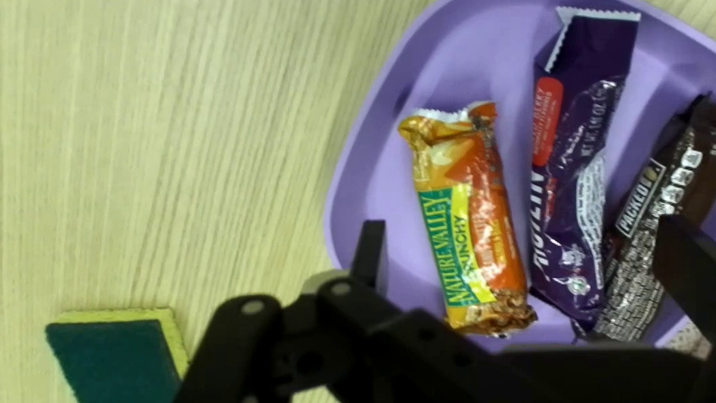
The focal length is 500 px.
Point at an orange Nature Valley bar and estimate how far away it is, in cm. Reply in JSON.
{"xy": [474, 235], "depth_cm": 23.1}
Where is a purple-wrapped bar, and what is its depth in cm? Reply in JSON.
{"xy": [577, 166], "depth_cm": 20.8}
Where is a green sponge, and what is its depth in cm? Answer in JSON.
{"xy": [115, 371], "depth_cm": 29.5}
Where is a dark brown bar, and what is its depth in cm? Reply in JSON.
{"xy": [695, 166], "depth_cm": 20.9}
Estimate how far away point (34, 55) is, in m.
0.241
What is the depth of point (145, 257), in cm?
28.4
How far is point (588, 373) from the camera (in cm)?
8.7
